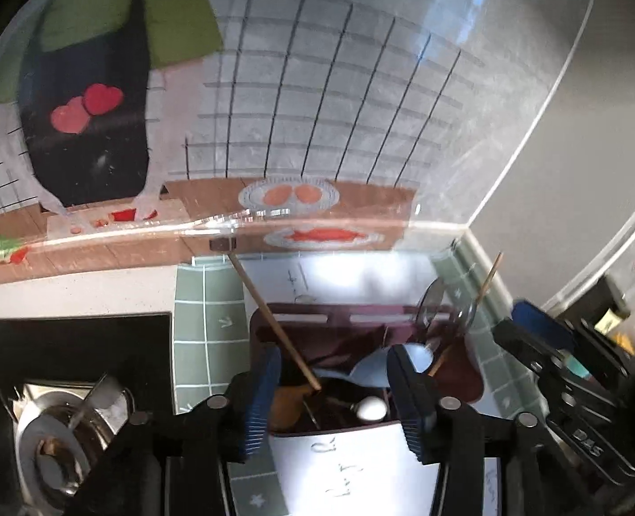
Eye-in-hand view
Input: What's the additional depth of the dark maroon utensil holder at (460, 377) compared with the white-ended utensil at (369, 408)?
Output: About 3.5 cm.
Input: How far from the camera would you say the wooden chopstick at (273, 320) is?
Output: About 18.5 cm.
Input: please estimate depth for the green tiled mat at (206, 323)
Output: About 28.1 cm.
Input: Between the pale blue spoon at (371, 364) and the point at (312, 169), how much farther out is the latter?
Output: About 11.5 cm.
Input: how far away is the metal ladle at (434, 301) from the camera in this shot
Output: About 19.6 cm.
